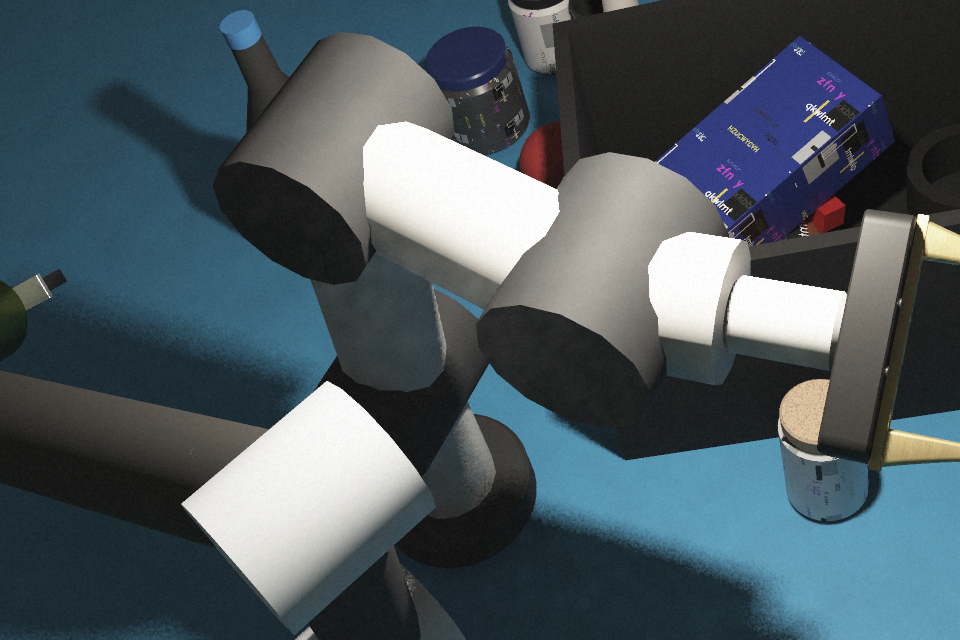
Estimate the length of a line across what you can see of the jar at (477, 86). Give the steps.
Actual size ≈ 12.6 cm
Edge pixels: (458, 30), (500, 149)
Size in the image = √((500 − 458)² + (149 − 30)²) = 126 px
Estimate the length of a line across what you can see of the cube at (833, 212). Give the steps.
Actual size ≈ 2.8 cm
Edge pixels: (816, 227), (843, 204)
Size in the image = √((843 − 816)² + (227 − 204)²) = 35 px
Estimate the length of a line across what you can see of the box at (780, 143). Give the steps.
Actual size ≈ 11.5 cm
Edge pixels: (735, 91), (828, 198)
Size in the image = √((828 − 735)² + (198 − 91)²) = 142 px
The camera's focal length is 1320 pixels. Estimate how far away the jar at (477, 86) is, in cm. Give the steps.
Depth = focal length × actual size ÷ size in the image = 1320 × 12.6 ÷ 126 = 132.0 cm
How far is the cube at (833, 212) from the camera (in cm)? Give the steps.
Depth = focal length × actual size ÷ size in the image = 1320 × 2.8 ÷ 35 = 105.6 cm
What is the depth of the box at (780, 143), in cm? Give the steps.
Depth = focal length × actual size ÷ size in the image = 1320 × 11.5 ÷ 142 = 106.9 cm
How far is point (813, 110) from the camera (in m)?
1.034
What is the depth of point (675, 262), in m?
0.662
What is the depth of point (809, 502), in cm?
98.6
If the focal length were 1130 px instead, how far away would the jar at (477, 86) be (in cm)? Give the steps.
Depth = focal length × actual size ÷ size in the image = 1130 × 12.6 ÷ 126 = 113.0 cm
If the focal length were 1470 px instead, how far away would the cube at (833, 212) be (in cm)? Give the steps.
Depth = focal length × actual size ÷ size in the image = 1470 × 2.8 ÷ 35 = 117.6 cm
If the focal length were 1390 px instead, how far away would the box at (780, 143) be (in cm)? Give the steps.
Depth = focal length × actual size ÷ size in the image = 1390 × 11.5 ÷ 142 = 112.6 cm
